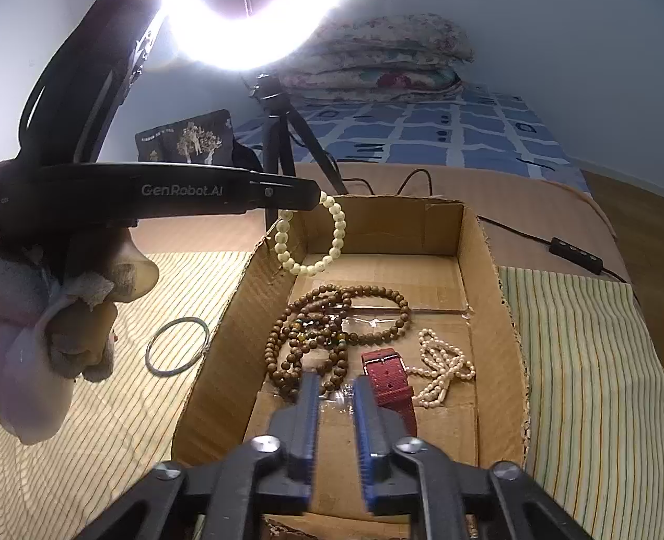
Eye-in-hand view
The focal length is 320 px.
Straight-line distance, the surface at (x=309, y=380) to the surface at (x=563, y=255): thirty-three centimetres.
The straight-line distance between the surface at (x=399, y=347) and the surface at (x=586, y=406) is sixteen centimetres.
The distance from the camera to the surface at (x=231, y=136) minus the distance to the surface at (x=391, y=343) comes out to nineteen centimetres.
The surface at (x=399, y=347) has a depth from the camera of twenty-three centimetres.
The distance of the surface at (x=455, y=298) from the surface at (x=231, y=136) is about thirty-seven centimetres.
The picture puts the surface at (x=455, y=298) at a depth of twenty-six centimetres.
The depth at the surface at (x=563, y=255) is twenty-nine centimetres.
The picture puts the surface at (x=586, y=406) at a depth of sixteen centimetres.
